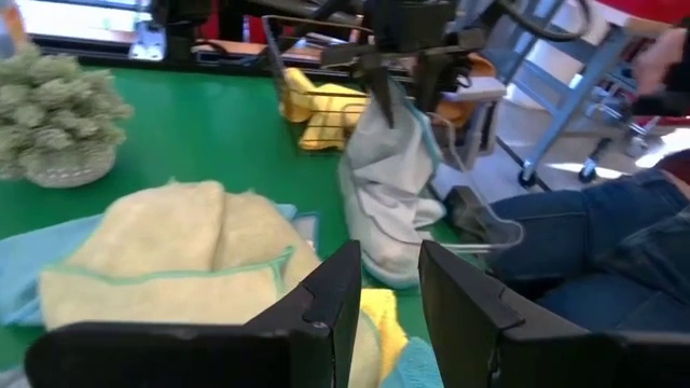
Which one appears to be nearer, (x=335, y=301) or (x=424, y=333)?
(x=335, y=301)

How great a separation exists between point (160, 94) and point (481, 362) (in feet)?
2.17

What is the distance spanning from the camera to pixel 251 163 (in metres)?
0.52

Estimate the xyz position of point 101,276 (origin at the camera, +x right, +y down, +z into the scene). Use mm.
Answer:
(-211, 68, 296)

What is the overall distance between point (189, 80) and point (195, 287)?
47.5 cm

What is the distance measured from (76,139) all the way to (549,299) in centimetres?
74.6

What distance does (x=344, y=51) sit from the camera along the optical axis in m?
0.36

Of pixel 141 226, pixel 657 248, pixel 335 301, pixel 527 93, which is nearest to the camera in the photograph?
pixel 335 301

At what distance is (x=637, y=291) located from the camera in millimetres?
589

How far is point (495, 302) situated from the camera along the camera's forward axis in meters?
0.07

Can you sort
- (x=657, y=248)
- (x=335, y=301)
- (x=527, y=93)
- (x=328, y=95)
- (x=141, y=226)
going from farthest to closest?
(x=527, y=93) → (x=657, y=248) → (x=328, y=95) → (x=141, y=226) → (x=335, y=301)

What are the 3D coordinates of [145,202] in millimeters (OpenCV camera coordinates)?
(-210, 5, 358)

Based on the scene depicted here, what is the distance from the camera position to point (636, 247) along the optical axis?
61.1 centimetres

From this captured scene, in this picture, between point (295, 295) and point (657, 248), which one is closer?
point (295, 295)

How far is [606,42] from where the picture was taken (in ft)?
5.81

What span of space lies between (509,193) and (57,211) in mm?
2119

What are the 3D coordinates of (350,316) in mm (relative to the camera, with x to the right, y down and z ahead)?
(1, 28, 83)

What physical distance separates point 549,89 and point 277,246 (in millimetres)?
2733

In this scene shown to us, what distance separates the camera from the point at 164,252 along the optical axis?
32.4 cm

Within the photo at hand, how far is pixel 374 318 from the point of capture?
13.18 inches

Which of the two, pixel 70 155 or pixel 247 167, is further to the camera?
pixel 247 167

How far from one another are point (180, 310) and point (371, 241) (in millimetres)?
213

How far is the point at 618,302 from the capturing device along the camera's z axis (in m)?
0.58
